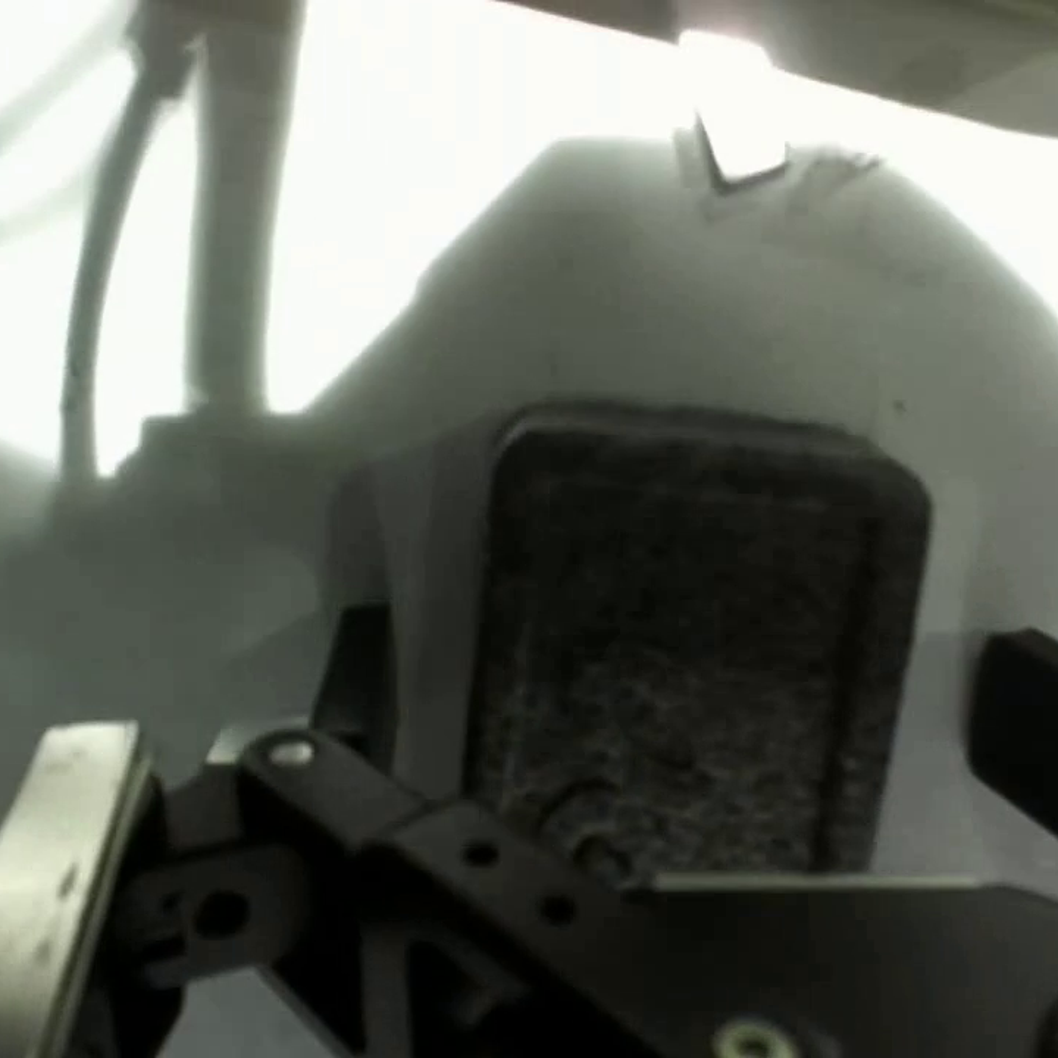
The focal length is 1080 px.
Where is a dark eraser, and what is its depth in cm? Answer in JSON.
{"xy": [692, 645], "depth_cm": 14.5}
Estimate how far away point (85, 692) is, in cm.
17.0
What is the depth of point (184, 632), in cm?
16.6
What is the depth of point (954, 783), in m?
0.156
